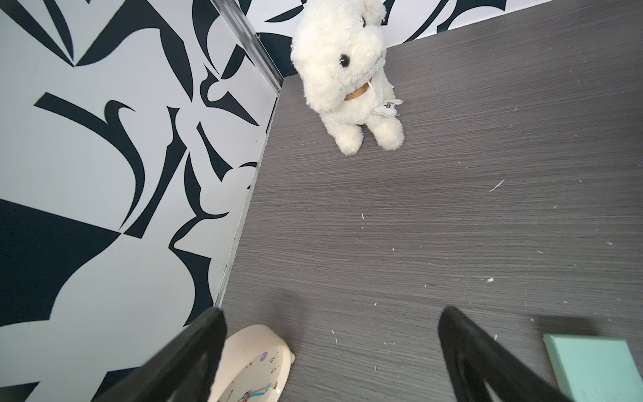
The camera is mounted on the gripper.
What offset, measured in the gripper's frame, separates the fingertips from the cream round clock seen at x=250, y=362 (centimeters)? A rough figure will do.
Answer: 8 centimetres to the left, 17 centimetres down, 7 centimetres forward
